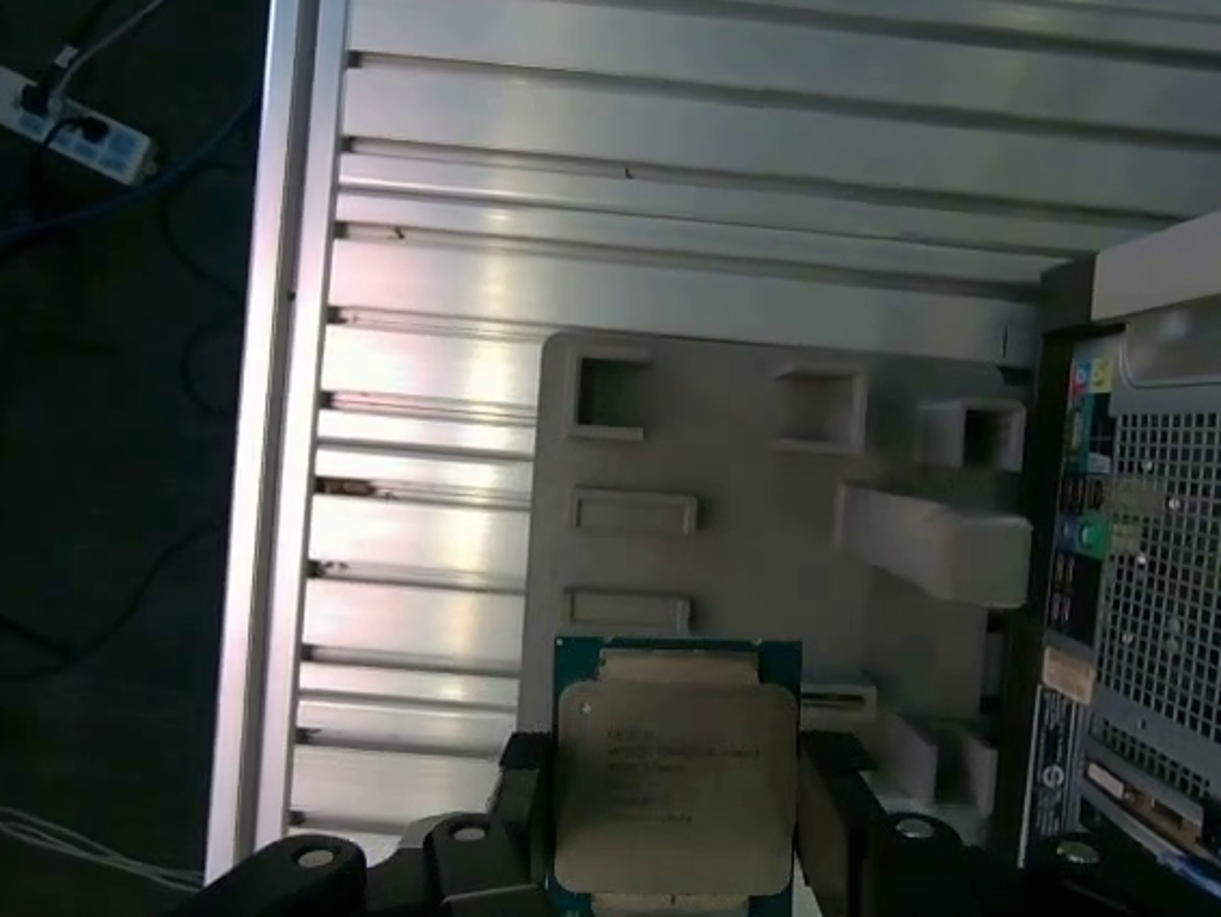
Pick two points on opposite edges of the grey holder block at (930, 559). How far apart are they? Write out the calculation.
Physical size ≈ 2.9 cm
Opposite edges: (924, 592), (941, 503)
Size in the image = √((941 − 924)² + (592 − 503)²) = 91 px
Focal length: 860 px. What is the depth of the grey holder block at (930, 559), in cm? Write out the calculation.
Distance from the camera = focal length × physical size ÷ size in the image = 860 × 2.9 ÷ 91 = 27.4 cm
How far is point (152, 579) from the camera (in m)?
1.205
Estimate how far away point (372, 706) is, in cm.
40.3
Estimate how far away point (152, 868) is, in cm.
122.9
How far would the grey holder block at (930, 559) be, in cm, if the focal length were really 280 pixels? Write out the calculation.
Distance from the camera = focal length × physical size ÷ size in the image = 280 × 2.9 ÷ 91 = 8.9 cm
